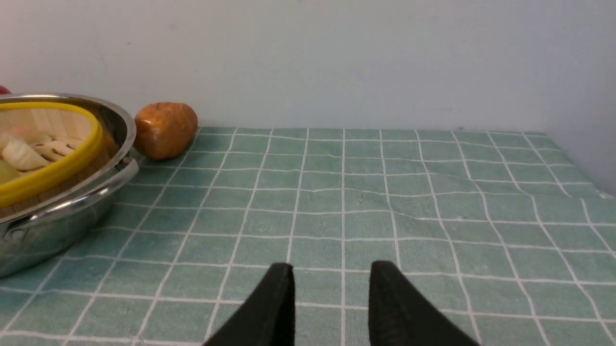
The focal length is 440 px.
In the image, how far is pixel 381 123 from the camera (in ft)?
1.966

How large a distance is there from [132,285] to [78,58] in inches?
14.03

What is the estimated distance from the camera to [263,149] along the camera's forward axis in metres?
0.558

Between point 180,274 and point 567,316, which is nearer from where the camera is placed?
point 567,316

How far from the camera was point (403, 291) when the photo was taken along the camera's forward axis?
3.80 inches

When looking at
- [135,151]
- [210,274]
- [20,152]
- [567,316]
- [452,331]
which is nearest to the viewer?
[452,331]

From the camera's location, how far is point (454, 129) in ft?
1.967

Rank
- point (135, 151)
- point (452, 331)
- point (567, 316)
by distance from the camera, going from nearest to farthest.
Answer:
point (452, 331) → point (567, 316) → point (135, 151)

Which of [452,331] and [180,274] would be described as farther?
[180,274]

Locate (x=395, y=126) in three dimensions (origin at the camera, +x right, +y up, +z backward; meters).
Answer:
(0.108, 0.075, -0.601)

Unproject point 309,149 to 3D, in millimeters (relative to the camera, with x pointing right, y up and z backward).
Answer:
(-10, 40, -556)

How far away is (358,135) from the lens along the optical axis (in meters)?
0.590

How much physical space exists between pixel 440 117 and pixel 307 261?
31.4 cm

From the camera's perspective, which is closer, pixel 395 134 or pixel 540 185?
pixel 540 185

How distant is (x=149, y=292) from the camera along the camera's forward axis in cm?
35.2

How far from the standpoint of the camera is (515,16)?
50.7 centimetres

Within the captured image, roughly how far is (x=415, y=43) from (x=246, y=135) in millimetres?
248

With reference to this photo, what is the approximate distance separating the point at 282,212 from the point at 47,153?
25.5 cm

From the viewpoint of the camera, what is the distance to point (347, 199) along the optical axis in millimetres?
460

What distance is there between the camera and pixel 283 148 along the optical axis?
56.2cm

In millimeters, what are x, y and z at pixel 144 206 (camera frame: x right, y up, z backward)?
(-180, -27, -456)

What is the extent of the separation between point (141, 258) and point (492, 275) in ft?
0.988

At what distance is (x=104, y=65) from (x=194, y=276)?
0.353 meters
